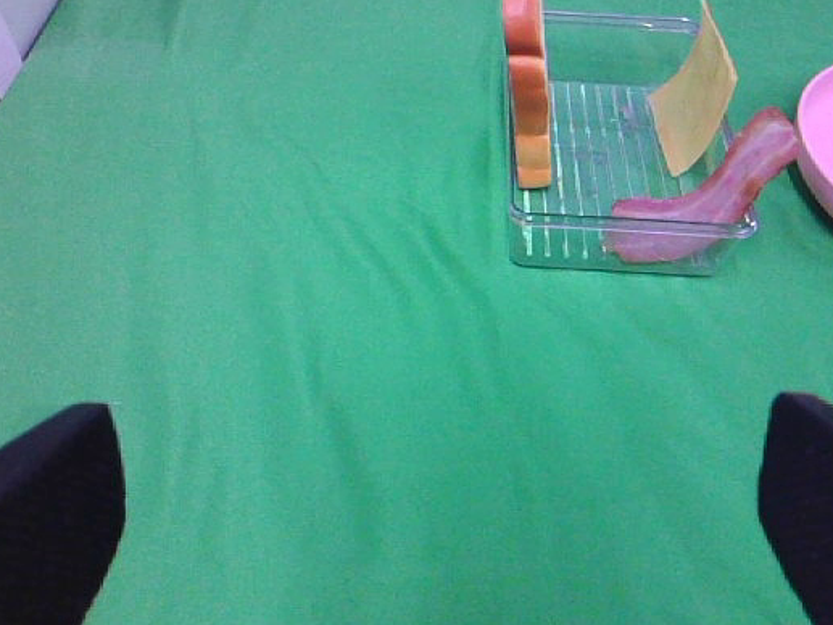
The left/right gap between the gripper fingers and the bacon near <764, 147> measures 18 centimetres right.
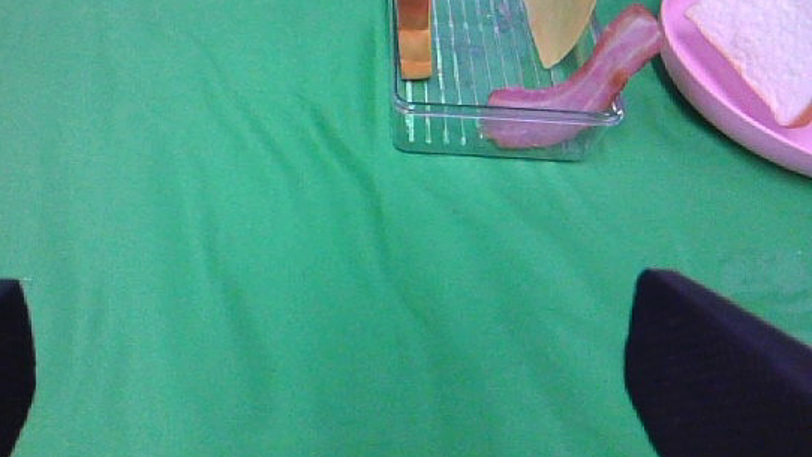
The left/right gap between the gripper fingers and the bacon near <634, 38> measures 18 centimetres right.
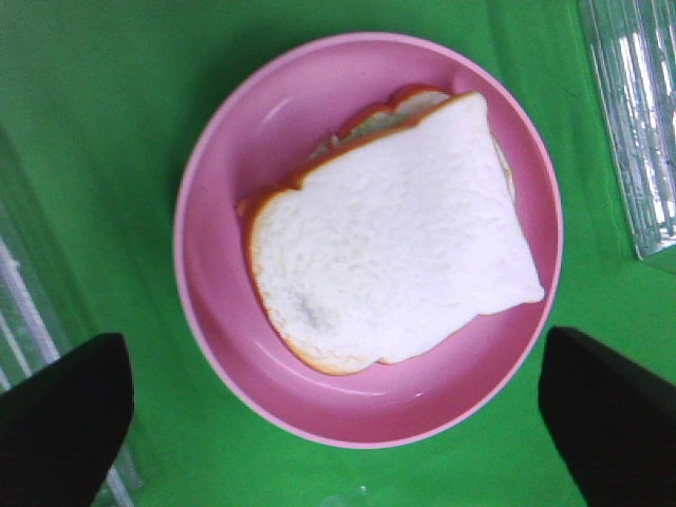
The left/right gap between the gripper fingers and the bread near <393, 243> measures 3 centimetres right.
